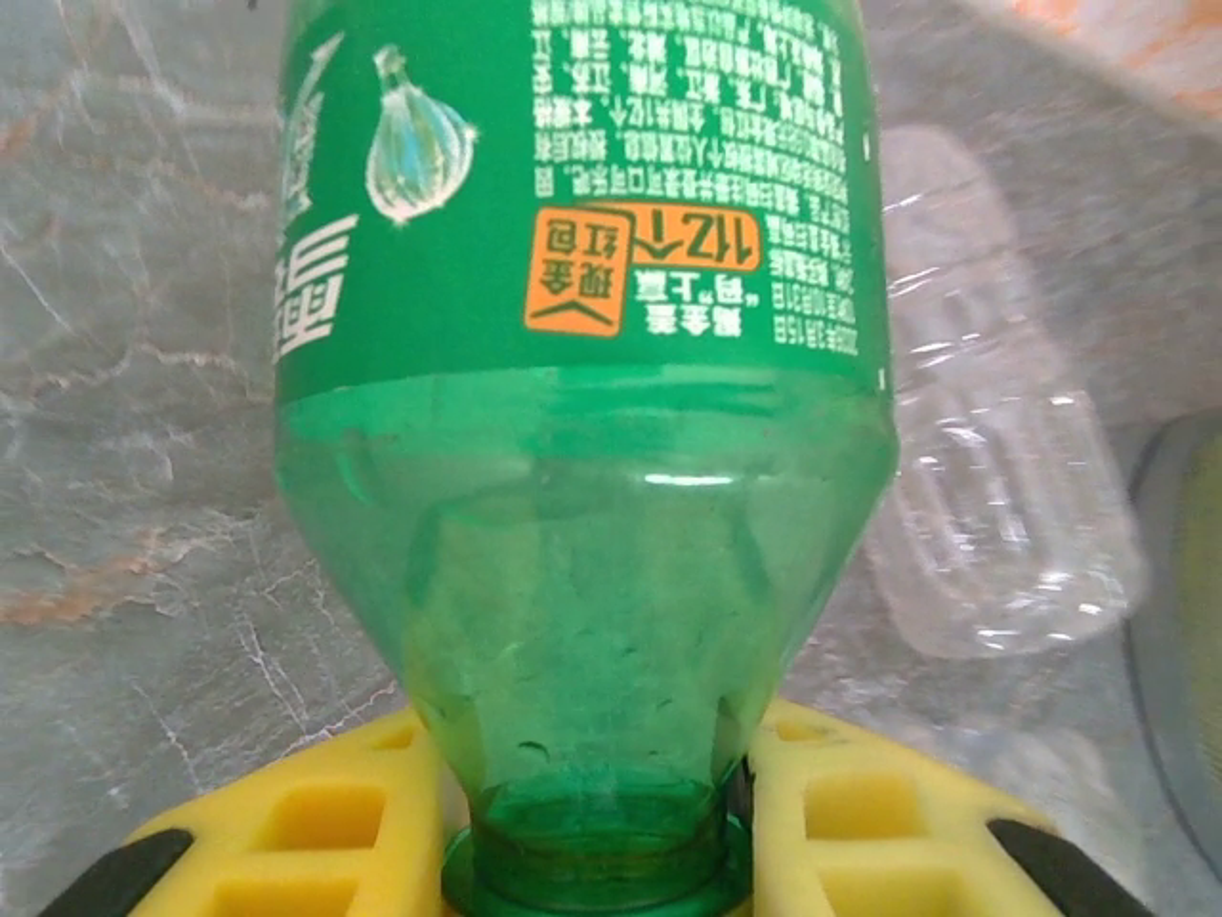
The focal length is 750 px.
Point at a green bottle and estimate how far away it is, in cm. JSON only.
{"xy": [587, 434], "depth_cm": 5.4}
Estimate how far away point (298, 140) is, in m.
0.065
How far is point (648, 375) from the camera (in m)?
0.054
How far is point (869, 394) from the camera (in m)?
0.063
